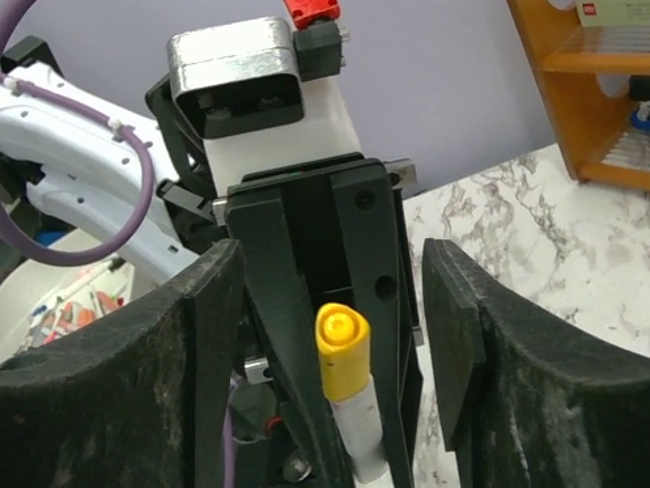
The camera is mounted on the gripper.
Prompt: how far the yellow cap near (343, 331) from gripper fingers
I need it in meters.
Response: about 0.027 m

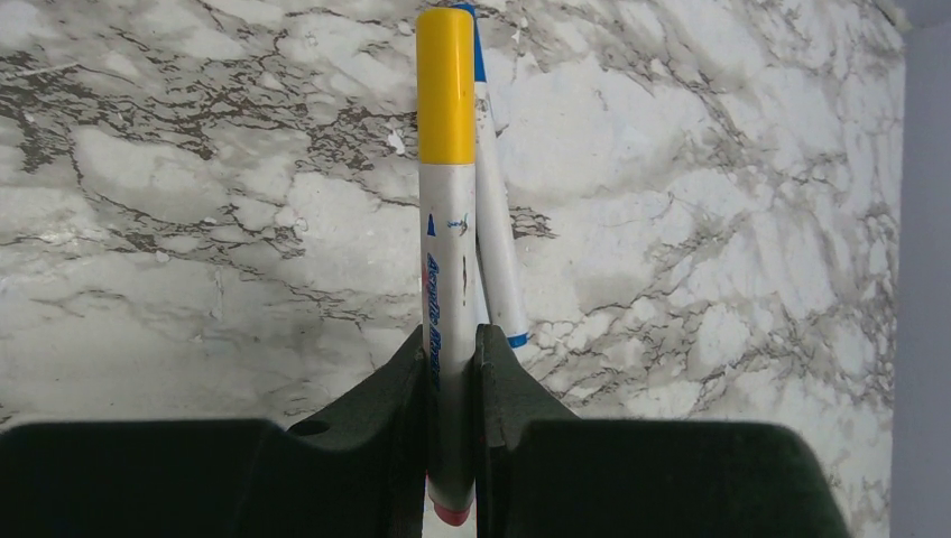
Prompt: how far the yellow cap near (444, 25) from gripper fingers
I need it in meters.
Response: about 0.090 m

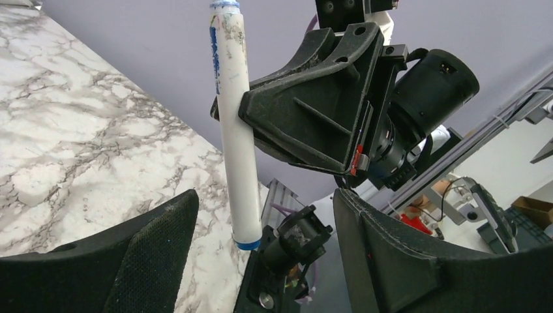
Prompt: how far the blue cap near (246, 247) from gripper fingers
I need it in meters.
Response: about 0.028 m

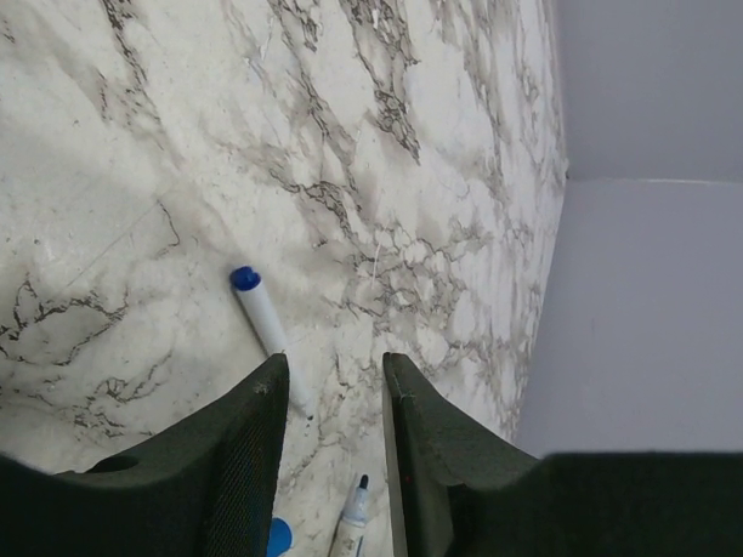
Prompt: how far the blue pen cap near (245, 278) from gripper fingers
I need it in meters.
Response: about 0.055 m

